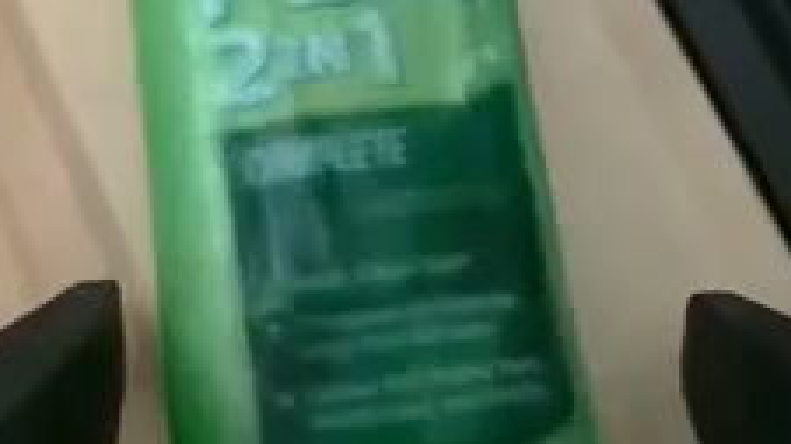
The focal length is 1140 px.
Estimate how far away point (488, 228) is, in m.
0.10
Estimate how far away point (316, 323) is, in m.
0.09
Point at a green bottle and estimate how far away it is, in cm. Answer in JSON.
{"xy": [365, 162], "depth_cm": 9.4}
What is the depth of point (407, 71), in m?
0.10
